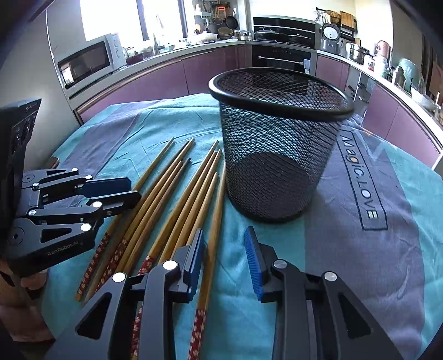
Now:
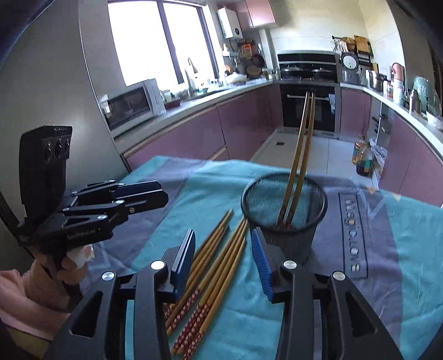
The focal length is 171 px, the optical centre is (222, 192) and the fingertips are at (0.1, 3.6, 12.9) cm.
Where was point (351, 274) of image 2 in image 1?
[370, 221]
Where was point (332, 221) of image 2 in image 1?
[332, 155]
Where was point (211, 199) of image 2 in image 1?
[167, 132]
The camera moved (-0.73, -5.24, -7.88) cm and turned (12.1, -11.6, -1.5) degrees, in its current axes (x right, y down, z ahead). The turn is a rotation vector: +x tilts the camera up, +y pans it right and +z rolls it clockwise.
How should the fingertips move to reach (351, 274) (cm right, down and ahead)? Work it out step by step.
Same point in image 1: (370, 221)
Lens distortion: significant, but it mostly cancels in the depth
Corrected for the turn = (370, 221) rotated by (-12.1, 11.6, 1.5) degrees = (459, 279)
Parallax in x = 459 − 351 = 108 px
Pixels from centre = 459 − 222 = 237 px
Depth = (focal length × move right − pixels from centre × move ahead) ÷ parallax = (171 × (-0.73) − 237 × (-7.88)) ÷ 108 = (-124.83 − (-1867.56)) ÷ 108 = 1742.73 ÷ 108 = 16.1 cm
Right of the camera ≈ 17.4 cm
Down from the camera ≈ 11.0 cm
From the fingertips = (right, down, depth) − fingertips = (17.4, 11.0, 16.1) − (0.1, 3.6, 12.9) = (17.3, 7.4, 3.2) cm
Would closing now pinch that exact spot? no
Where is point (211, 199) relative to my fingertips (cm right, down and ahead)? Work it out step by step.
Same point in image 1: (167, 132)
Lens distortion: too large to triangulate
Depth by eye ≈ 33.6 cm
Right of the camera = (x − centre x) × depth ÷ focal length = (211 − 222) × 33.6 ÷ 171 = -2.2 cm
Down from the camera = (y − centre y) × depth ÷ focal length = (199 − 192) × 33.6 ÷ 171 = 1.4 cm
From the fingertips = (right, down, depth) − fingertips = (-2.2, 1.4, 33.6) − (0.1, 3.6, 12.9) = (-2.3, -2.2, 20.7) cm
Would closing now pinch that exact spot? no
